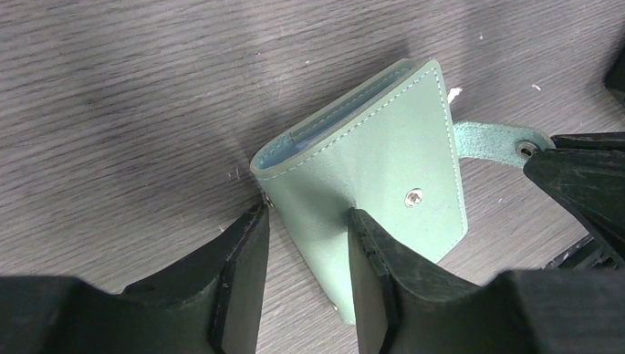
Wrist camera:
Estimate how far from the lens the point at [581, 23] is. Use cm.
~20 centimeters.
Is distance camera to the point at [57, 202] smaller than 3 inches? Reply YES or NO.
NO.
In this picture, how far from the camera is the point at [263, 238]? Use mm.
~132 millimeters.
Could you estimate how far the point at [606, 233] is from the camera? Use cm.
~15 centimeters.
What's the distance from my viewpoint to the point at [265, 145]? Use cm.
~14 centimeters.
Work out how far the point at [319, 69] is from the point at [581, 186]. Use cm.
~11 centimeters.
